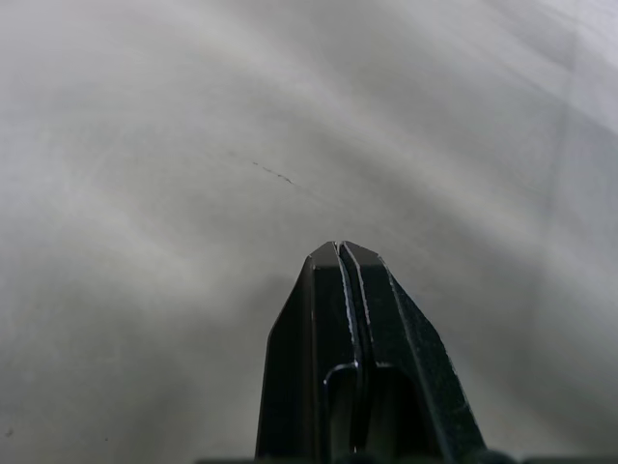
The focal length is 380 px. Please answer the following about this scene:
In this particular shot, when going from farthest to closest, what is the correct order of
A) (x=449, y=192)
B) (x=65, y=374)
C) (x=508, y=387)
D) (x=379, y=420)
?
1. (x=449, y=192)
2. (x=508, y=387)
3. (x=65, y=374)
4. (x=379, y=420)

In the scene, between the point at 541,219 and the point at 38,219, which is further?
the point at 541,219

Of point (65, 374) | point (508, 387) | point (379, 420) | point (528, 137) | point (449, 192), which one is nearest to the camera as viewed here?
point (379, 420)

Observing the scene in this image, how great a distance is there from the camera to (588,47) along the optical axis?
35.2cm

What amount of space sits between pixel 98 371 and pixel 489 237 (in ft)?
0.523

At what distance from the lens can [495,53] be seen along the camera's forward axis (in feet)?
0.982

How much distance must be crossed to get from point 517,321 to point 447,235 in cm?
4.3

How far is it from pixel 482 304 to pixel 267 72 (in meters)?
0.147

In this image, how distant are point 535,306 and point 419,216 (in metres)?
0.060

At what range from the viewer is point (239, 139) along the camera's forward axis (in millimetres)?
159

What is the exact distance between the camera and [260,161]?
0.155m

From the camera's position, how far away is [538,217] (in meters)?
0.194

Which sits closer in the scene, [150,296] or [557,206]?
[150,296]

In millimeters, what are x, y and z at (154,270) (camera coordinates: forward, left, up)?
(115, 47, -12)

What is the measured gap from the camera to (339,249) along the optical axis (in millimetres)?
87

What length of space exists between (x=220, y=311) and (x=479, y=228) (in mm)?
124

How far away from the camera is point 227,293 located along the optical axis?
116 millimetres

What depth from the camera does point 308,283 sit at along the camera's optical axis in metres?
0.074

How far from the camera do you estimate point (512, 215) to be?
0.189 m

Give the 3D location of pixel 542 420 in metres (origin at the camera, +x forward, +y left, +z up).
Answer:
(0.127, -0.079, -0.064)

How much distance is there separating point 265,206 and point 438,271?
7.3 cm

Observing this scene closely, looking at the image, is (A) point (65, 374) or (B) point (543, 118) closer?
(A) point (65, 374)

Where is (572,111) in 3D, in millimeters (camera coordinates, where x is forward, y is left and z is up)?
(282, -197, 89)
